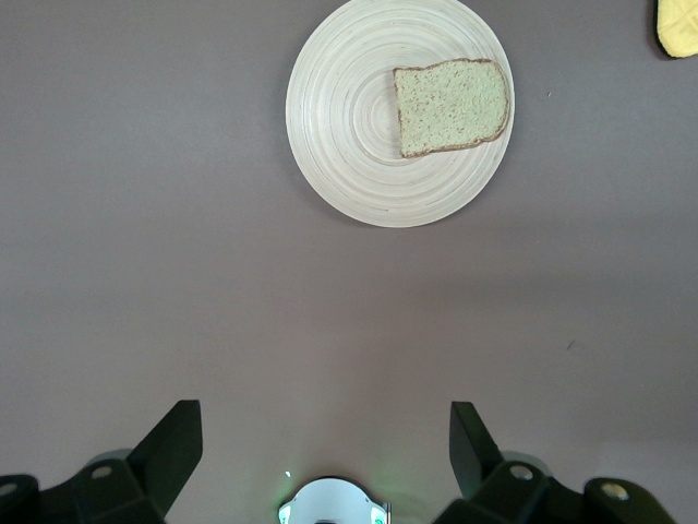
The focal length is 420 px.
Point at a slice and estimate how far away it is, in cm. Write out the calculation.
Location: (454, 100)
Opposite edges: (398, 113), (507, 97)
Size in pixels = √((507 - 398)² + (113 - 97)²) = 110 px
True size ≈ 14.0 cm
Depth = focal length · true size / size in pixels = 420 · 14.0 / 110 = 53.5 cm
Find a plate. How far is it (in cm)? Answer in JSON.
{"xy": [343, 126], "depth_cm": 58.4}
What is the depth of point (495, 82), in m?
0.54
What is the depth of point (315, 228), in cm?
64.2
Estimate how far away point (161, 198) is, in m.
0.64
